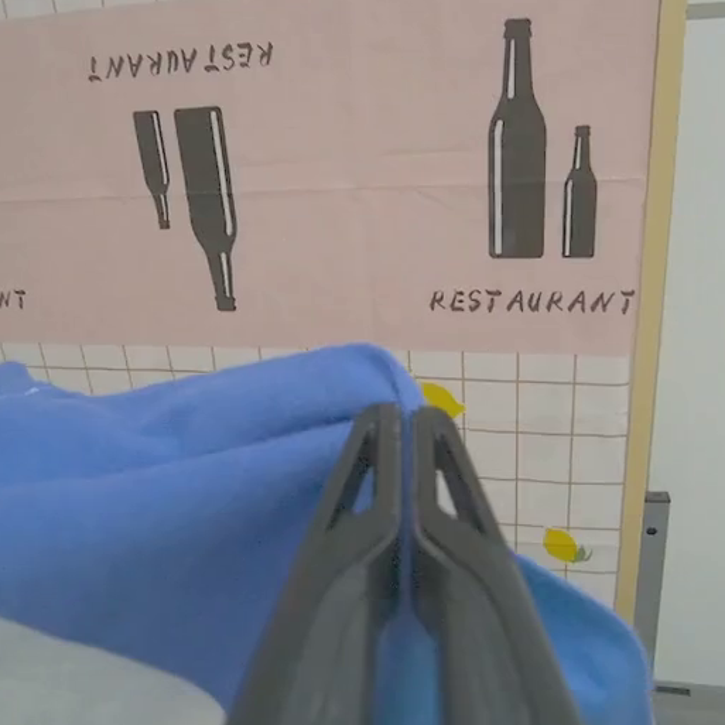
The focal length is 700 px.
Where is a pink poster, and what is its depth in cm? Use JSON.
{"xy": [313, 166], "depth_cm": 62.0}
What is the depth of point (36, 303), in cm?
72.8
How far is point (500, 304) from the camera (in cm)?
62.6
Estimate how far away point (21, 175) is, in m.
0.68
